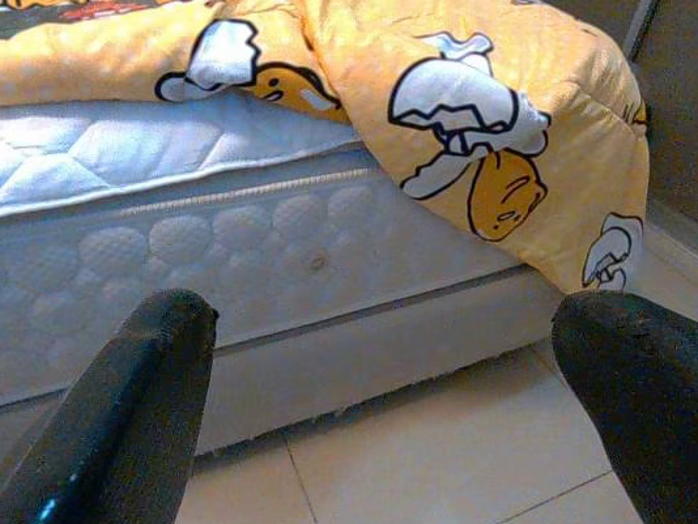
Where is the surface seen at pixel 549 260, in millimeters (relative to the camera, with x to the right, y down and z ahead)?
(279, -2, 741)

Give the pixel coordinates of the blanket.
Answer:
(481, 123)

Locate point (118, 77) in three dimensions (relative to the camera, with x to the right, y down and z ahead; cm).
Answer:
(-20.4, -16.3, 46.8)

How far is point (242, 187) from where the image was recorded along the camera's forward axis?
0.535 metres

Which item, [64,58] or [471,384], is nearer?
[64,58]

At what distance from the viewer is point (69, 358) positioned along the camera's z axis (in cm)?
56.8

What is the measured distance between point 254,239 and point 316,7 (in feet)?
0.817

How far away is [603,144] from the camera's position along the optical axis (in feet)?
2.274

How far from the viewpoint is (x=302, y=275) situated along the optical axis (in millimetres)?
618

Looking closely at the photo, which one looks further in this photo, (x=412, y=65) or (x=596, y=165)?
(x=596, y=165)

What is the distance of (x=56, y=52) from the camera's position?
1.500 feet

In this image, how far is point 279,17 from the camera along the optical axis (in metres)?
0.525

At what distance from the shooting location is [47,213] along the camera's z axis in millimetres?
473

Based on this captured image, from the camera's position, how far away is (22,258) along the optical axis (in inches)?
19.11

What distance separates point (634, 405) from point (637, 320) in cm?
1.3

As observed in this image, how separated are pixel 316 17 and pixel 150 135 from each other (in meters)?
0.204

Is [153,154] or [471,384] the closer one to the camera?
[153,154]

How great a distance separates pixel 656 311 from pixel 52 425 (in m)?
0.086
